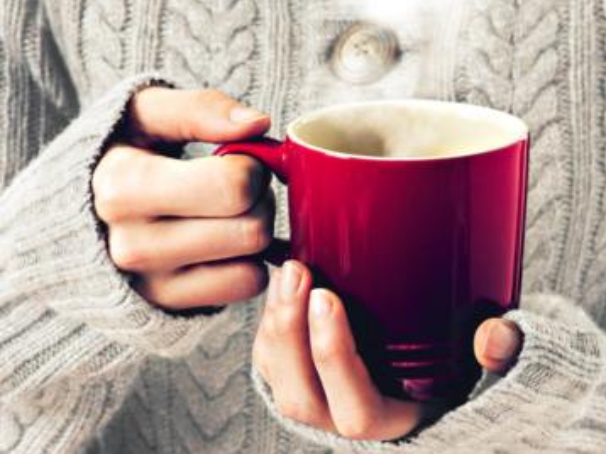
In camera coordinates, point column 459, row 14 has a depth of 62 cm.
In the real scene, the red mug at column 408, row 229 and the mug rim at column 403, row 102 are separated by 7 cm, point to point.
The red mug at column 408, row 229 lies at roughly 44 cm from the camera.
